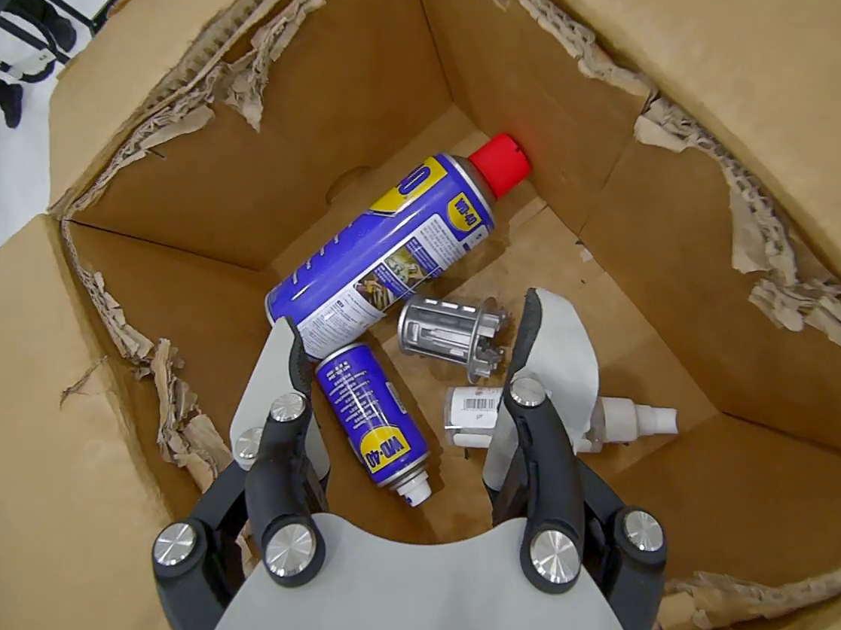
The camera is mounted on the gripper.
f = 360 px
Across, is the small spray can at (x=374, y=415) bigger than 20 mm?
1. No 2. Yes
2
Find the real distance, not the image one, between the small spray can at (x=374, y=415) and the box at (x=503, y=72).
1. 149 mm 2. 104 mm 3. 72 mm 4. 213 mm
4
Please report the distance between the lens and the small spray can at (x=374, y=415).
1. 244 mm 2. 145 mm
1
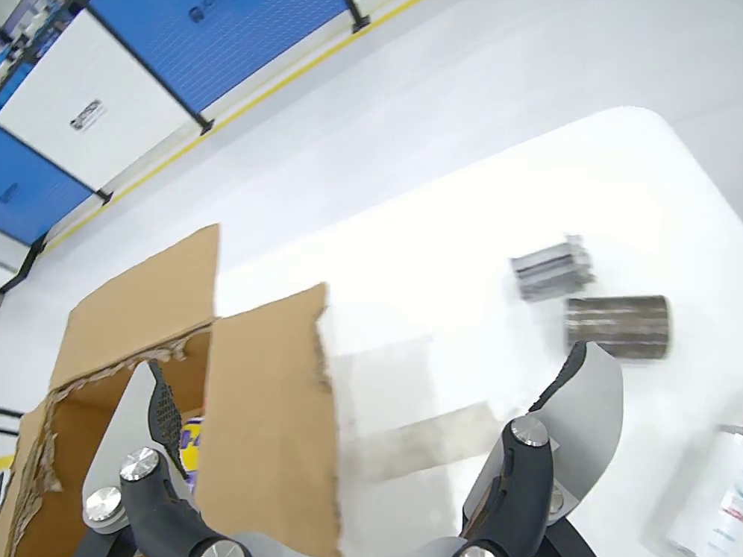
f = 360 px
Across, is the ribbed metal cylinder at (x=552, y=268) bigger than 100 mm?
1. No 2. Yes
1
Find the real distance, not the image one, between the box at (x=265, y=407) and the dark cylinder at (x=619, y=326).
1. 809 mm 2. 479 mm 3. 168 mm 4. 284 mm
4
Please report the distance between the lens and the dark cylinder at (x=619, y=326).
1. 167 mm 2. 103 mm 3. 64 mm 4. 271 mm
4
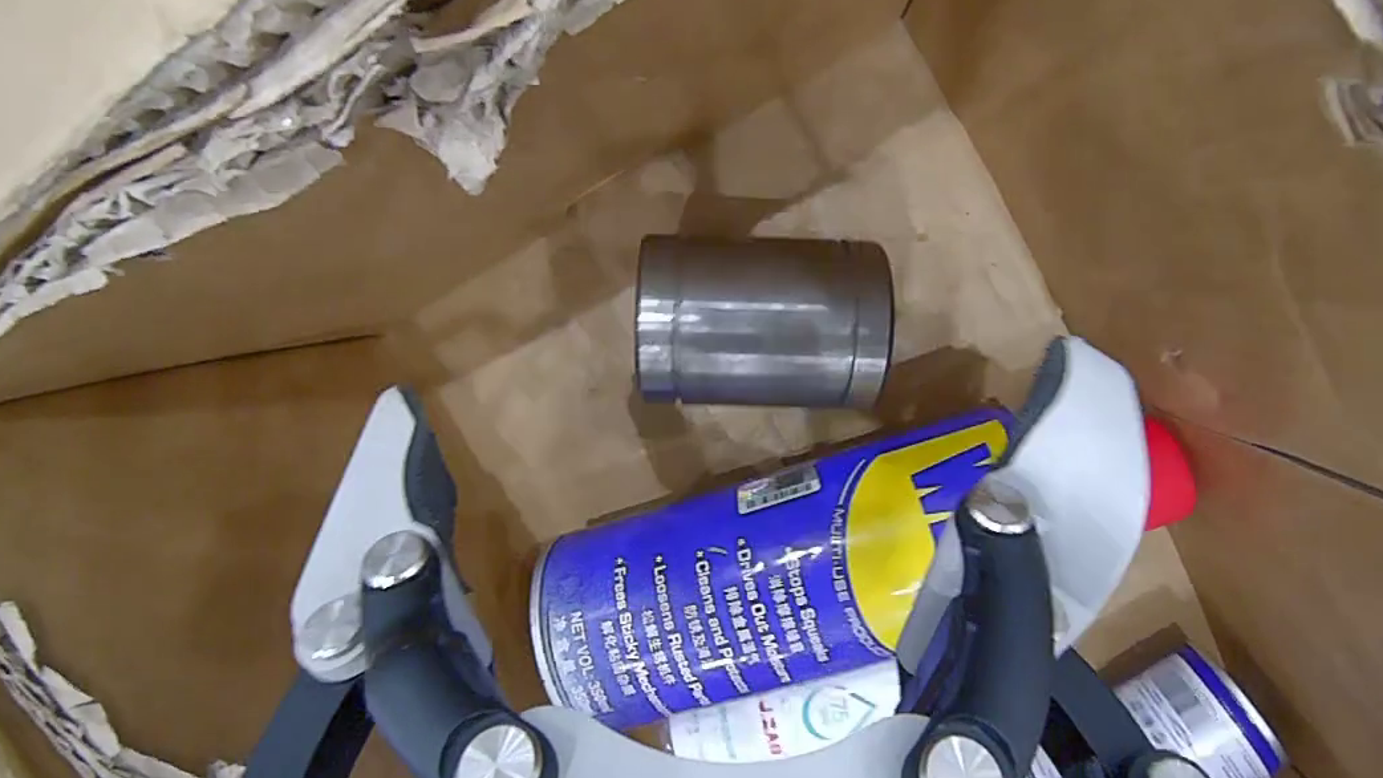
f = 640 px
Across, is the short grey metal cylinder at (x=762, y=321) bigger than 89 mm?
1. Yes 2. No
2
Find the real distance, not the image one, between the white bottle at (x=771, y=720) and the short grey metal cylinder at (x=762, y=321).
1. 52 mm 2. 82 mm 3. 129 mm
3
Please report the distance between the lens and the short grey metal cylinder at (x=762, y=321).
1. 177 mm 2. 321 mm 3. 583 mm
1
